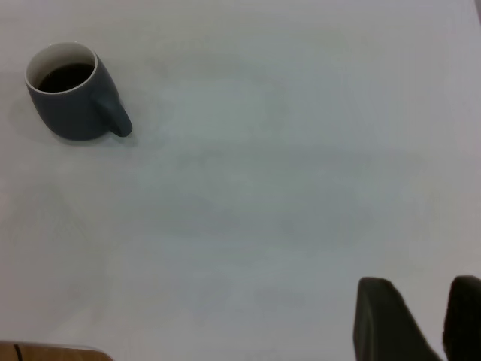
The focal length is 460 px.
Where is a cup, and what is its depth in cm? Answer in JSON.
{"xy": [74, 94], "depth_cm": 53.4}
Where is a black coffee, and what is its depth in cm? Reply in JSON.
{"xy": [71, 75], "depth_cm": 59.1}
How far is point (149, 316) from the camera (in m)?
0.522
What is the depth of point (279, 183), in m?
0.609
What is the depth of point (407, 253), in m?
0.565
